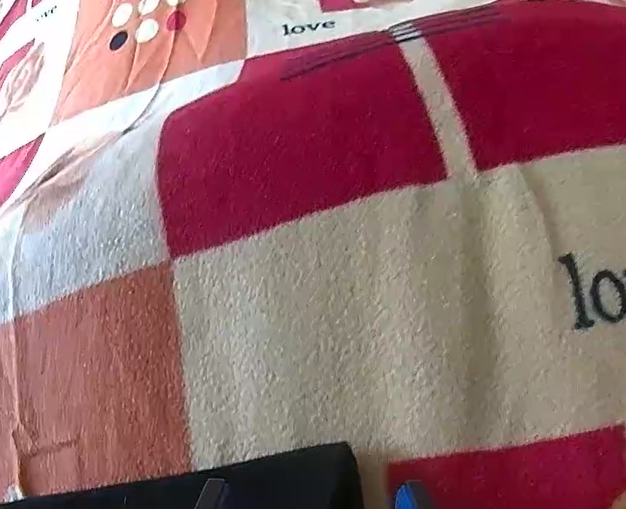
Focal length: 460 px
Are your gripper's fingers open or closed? The gripper looks open, with a wide gap between its two fingertips.
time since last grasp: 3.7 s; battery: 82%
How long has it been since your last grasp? 3.7 seconds
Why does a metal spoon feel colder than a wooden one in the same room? Metal conducts heat away from your hand faster than wood does.
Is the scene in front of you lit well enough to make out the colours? Yes, it's well lit.
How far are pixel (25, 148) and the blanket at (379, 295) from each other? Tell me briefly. Around 512 millimetres.
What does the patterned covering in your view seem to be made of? It seems to be made of soft, fuzzy fabric, like fleece.
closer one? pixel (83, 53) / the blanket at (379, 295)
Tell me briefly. That's the blanket at (379, 295).
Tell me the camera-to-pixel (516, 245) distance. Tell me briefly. I'd say 150 millimetres.
